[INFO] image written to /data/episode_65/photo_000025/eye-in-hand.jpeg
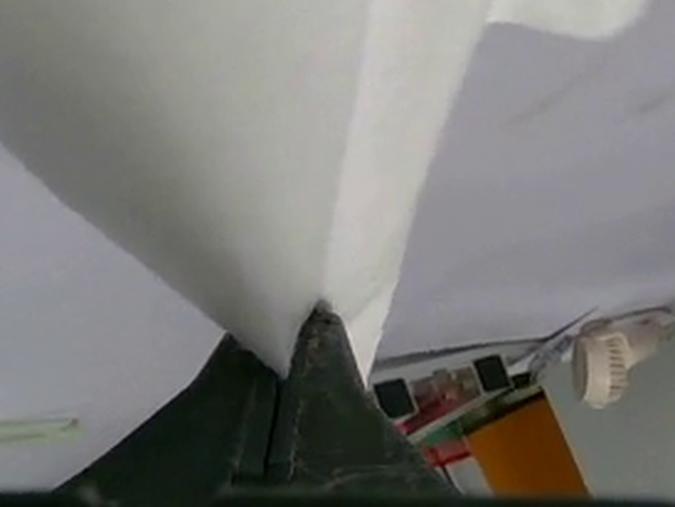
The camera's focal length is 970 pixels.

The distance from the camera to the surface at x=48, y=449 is 61 cm.
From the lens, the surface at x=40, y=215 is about 30 cm away.
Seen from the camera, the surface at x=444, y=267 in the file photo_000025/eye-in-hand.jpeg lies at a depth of 53 cm.
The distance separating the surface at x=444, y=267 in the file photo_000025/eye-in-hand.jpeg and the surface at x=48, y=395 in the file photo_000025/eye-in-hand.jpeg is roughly 22 cm.
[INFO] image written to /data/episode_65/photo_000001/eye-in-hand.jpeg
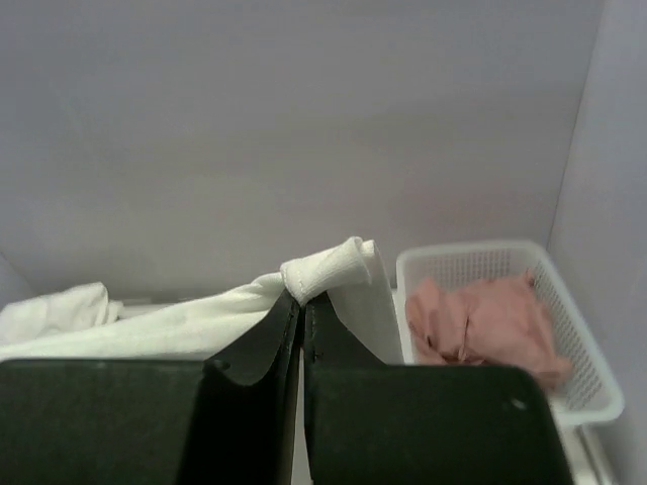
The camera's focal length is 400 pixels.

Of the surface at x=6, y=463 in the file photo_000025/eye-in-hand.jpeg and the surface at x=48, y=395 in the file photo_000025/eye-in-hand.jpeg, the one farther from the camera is the surface at x=6, y=463 in the file photo_000025/eye-in-hand.jpeg.
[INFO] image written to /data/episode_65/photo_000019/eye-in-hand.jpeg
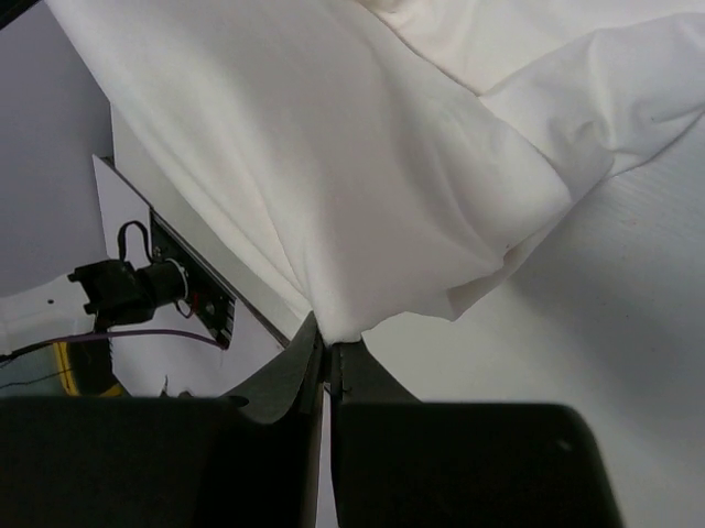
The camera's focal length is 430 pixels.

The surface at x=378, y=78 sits 22 cm from the camera.
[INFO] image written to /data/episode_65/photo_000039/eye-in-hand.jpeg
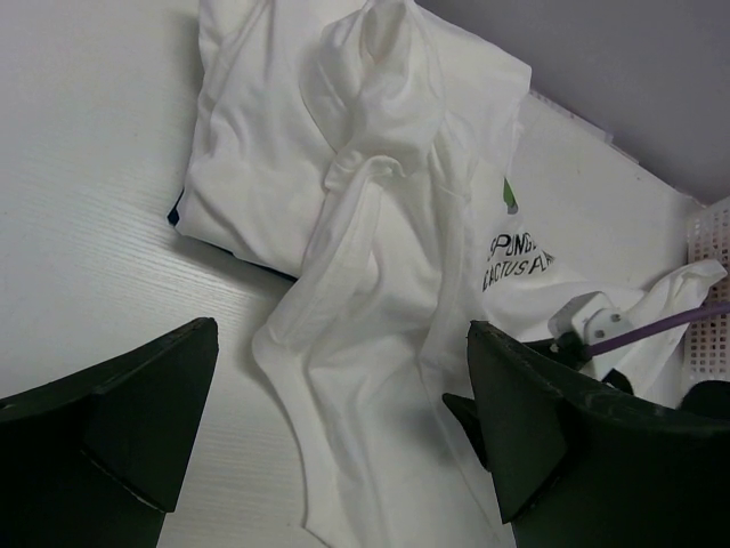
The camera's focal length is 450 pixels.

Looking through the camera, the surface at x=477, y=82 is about 37 cm away.
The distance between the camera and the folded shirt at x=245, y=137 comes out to 31 cm.
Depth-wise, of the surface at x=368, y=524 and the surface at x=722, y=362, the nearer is the surface at x=368, y=524.
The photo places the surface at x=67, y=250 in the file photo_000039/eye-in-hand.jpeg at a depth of 32 cm.
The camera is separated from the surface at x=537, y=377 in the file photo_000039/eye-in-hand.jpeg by 9 cm.
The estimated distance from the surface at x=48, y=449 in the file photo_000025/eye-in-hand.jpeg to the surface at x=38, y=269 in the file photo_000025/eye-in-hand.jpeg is 31 cm.
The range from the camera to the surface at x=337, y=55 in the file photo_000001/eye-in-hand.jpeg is 58 cm.
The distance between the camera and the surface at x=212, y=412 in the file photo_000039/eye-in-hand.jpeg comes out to 35 cm.
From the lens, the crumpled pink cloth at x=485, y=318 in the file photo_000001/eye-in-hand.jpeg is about 63 cm away.
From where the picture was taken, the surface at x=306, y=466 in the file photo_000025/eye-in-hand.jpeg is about 9 cm away.
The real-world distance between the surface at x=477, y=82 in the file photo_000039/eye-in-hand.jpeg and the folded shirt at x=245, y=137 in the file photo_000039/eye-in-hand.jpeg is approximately 20 cm.
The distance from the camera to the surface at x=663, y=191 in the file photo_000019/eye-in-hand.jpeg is 23 cm.
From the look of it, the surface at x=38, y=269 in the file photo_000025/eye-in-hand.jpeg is 34 cm from the camera.
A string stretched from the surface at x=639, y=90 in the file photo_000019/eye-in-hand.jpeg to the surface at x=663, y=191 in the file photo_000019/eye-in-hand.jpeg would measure 6 cm.
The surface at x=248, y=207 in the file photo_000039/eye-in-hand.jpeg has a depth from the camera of 31 cm.
